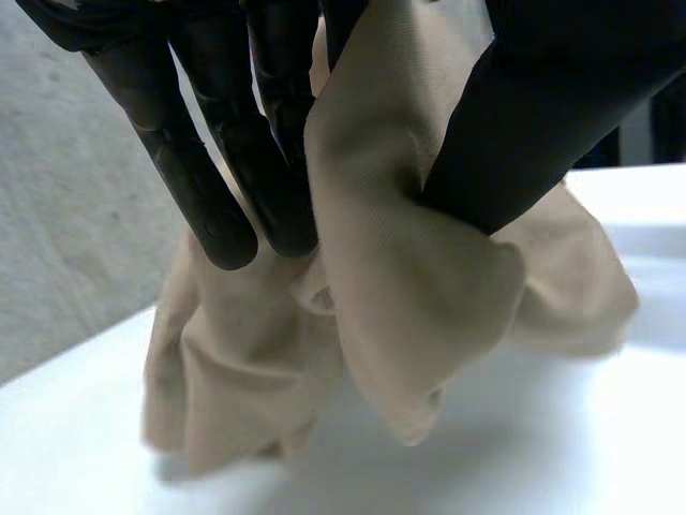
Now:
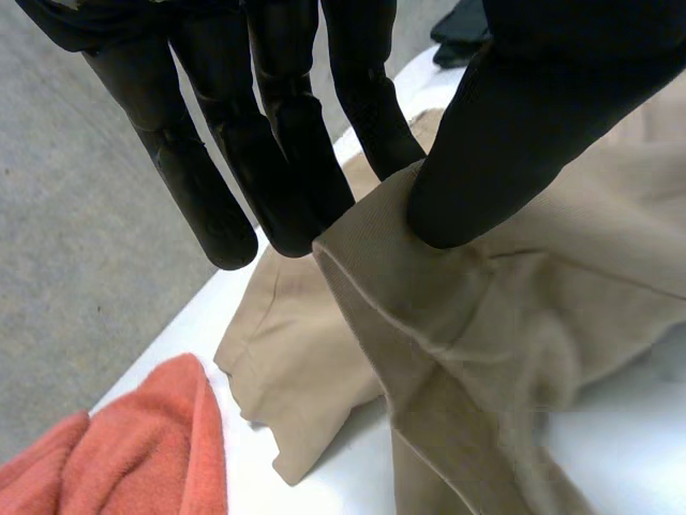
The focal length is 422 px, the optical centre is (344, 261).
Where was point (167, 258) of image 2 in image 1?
[7, 318]
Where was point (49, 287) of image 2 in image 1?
out of view
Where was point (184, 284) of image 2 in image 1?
[17, 356]
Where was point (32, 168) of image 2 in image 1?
out of view
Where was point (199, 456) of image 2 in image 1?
out of view
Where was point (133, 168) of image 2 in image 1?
[8, 204]
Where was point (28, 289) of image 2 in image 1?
out of view
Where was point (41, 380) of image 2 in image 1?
out of view
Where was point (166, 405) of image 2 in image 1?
out of view
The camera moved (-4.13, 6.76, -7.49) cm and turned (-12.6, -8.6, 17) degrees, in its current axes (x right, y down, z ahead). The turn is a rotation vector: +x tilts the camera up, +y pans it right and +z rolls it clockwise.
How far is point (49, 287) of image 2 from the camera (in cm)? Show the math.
In image 1: out of view, so can't triangulate
Depth by eye ≈ 61.8 cm
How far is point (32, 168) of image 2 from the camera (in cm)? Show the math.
In image 1: out of view, so can't triangulate
Depth by eye ≈ 59.7 cm
